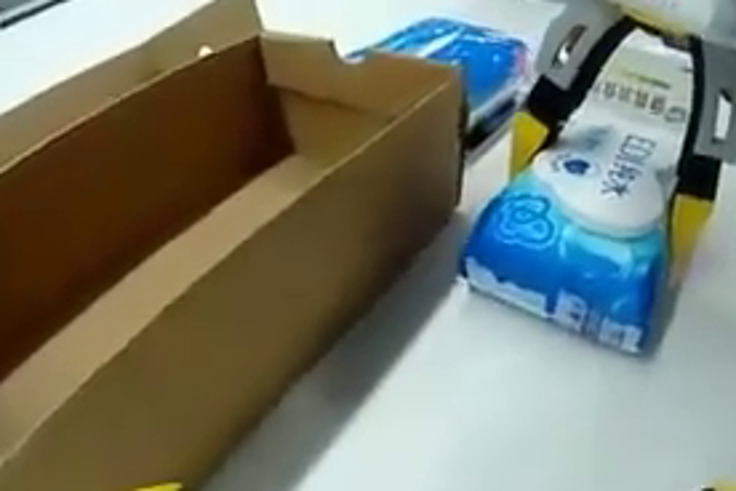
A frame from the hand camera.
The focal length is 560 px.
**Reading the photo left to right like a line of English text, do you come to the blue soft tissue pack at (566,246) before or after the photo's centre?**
After.

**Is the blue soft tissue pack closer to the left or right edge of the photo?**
Right.

